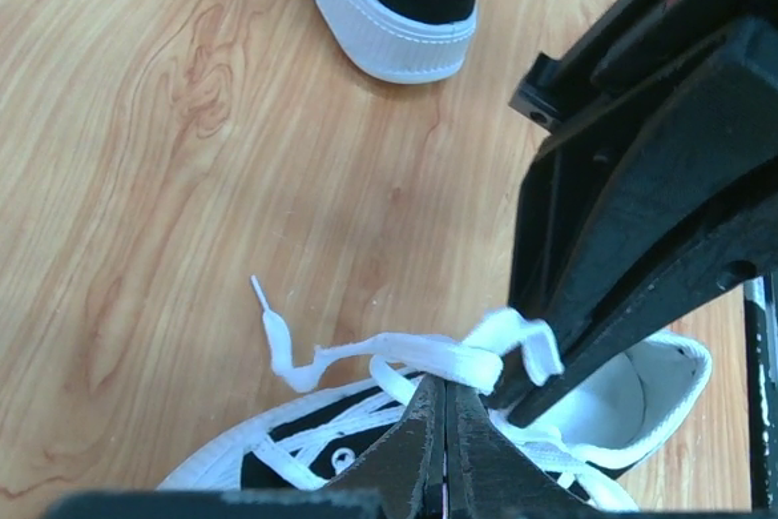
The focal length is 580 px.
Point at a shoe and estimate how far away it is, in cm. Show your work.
Position in the image: (404, 32)
Edges: (337, 38), (471, 38)
Size in the image = 471 - 337 = 134 px
Real size ≈ 7.3 cm
Distance from the camera = focal length * real size / size in the image = 580 * 7.3 / 134 = 31.6 cm
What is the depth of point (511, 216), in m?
0.34
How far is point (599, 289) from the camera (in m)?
0.14
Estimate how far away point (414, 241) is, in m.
0.30
